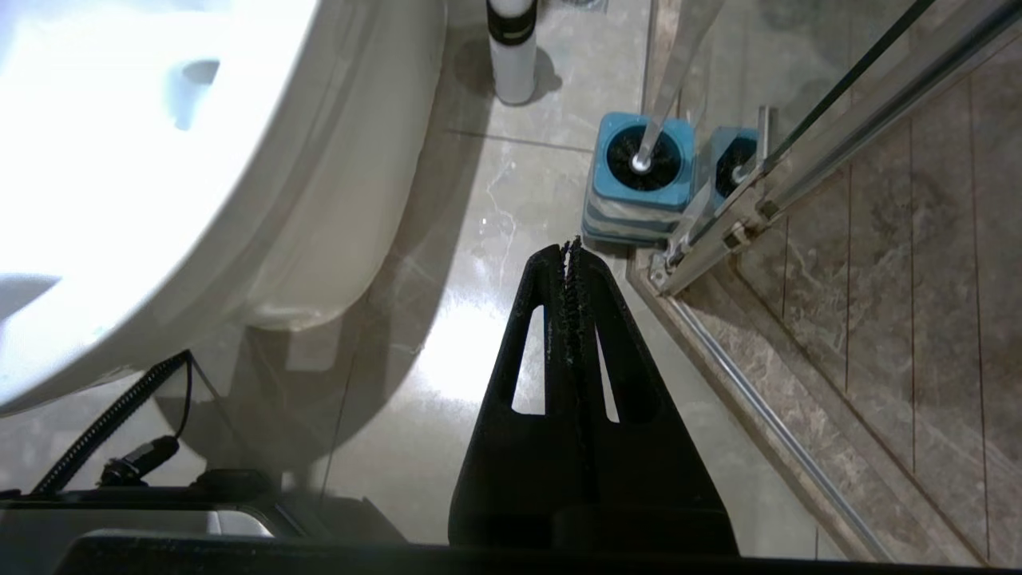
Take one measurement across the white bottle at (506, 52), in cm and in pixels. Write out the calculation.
True size ≈ 5.7 cm
Edge pixels: (490, 52), (535, 52)
Size in the image = 535 - 490 = 45 px
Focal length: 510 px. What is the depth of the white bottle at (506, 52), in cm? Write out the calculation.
Distance from the camera = focal length * true size / size in the image = 510 * 5.7 / 45 = 64.6 cm
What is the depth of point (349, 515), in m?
0.628
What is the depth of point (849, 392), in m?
0.619
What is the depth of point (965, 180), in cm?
68.5
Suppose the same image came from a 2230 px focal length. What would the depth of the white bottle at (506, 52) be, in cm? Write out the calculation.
Distance from the camera = focal length * true size / size in the image = 2230 * 5.7 / 45 = 282.5 cm
